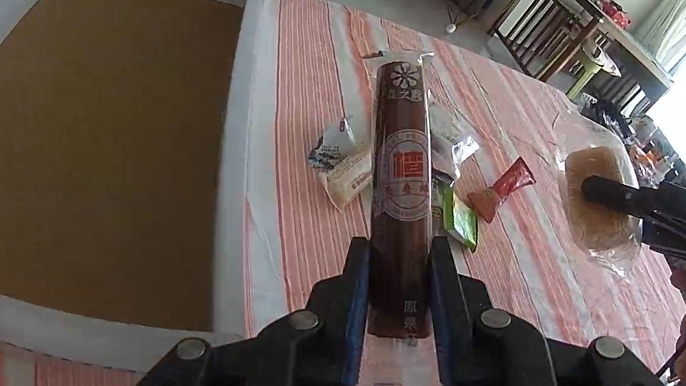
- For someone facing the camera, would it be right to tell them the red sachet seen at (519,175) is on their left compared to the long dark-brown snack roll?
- yes
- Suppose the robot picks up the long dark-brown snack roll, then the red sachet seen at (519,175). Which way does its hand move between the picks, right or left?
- right
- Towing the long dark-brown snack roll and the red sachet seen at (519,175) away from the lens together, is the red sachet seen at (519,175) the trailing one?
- no
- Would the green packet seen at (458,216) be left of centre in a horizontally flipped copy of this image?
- yes
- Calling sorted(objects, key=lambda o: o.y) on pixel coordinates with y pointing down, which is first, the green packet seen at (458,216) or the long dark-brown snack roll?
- the long dark-brown snack roll
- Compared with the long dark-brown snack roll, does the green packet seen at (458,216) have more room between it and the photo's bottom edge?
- no
